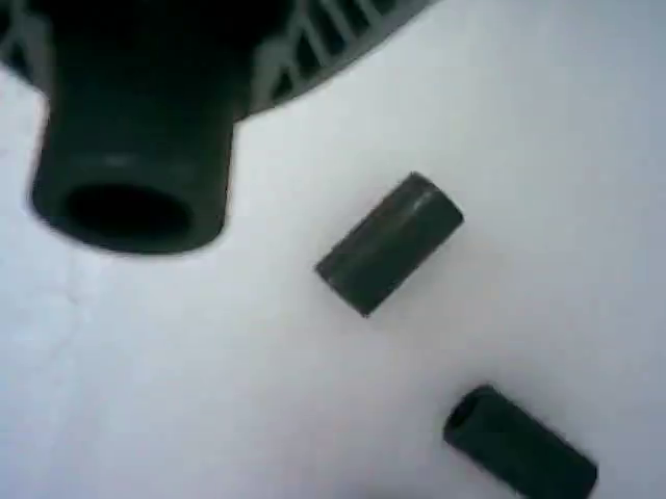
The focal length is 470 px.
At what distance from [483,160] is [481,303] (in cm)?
9.3

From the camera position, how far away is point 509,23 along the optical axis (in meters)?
0.262

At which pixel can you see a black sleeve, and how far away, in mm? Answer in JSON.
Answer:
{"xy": [387, 247], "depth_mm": 252}

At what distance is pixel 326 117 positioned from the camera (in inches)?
10.72

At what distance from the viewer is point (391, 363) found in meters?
0.320

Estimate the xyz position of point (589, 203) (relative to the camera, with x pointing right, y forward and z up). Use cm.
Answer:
(15.2, 29.2, 2.9)

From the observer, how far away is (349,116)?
0.273 metres

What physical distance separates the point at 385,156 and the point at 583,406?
0.755ft

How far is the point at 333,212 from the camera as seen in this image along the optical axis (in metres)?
0.288

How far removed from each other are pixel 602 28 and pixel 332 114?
0.158 metres

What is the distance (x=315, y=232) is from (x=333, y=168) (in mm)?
41

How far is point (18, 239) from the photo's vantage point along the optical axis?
0.284 meters

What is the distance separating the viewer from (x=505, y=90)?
0.271m

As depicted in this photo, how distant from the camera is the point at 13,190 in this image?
276mm

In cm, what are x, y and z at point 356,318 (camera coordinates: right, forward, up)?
(0.8, 30.9, -4.5)
